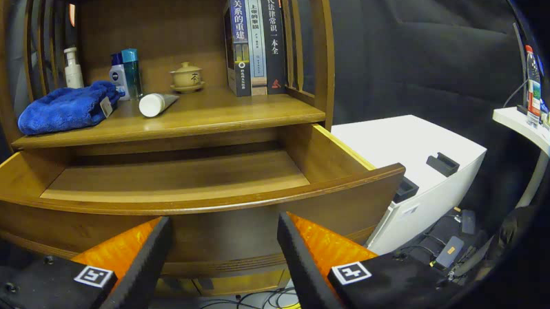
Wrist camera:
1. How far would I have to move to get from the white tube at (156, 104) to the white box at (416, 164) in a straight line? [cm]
Approx. 57.6 cm.
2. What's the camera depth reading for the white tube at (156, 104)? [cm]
Approx. 30.9 cm.
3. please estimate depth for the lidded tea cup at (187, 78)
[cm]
Approx. 48.3 cm.
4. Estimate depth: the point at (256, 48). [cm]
Approx. 40.7 cm.
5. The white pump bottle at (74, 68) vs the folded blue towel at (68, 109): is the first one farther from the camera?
Yes.
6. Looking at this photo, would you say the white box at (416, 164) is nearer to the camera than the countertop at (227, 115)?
No.
